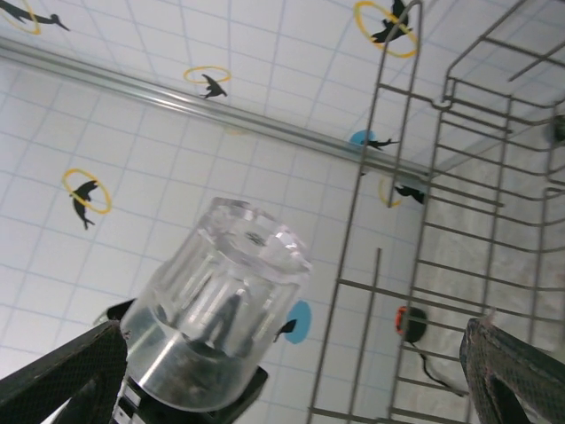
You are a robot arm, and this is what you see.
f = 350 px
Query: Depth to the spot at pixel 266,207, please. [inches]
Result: 28.7 inches
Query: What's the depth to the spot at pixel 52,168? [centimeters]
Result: 68.2 centimeters
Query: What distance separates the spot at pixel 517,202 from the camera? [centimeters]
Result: 45.5 centimeters
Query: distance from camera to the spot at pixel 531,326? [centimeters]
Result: 37.1 centimeters
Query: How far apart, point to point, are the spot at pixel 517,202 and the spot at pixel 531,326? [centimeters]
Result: 16.6 centimeters
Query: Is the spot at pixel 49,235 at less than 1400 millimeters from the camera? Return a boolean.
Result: true
